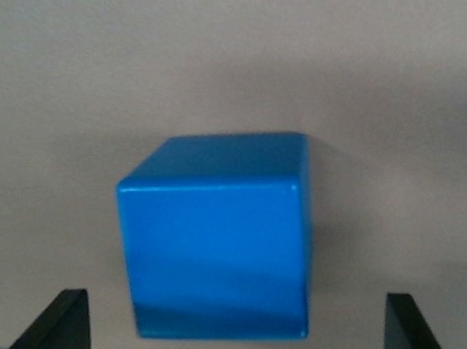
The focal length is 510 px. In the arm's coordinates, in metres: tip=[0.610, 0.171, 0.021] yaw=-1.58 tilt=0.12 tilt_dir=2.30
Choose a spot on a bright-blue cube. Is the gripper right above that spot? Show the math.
Bright-blue cube: at (220, 237)
Spot straight below the gripper: (242, 306)
Offset right in the picture ~ -0.001 m
Offset up in the picture ~ 0.034 m
Picture right, in the arm's axes = (cos(yaw), sin(yaw)) = (cos(-1.58), sin(-1.58)) = (-0.009, -1.000)
Picture up, in the arm's axes = (-sin(yaw), cos(yaw)) = (1.000, -0.009)
Move = offset right * picture right + offset up * picture up = -0.001 * (-0.009, -1.000) + 0.034 * (1.000, -0.009) = (0.034, 0.001) m
New position = tip + move = (0.610, 0.171) + (0.034, 0.001) = (0.644, 0.172) m
Length of the move = sqrt(0.034**2 + 0.001**2) = 0.034 m
Lined up (within 0.02 m)? 0.034 >= 0.02, so no
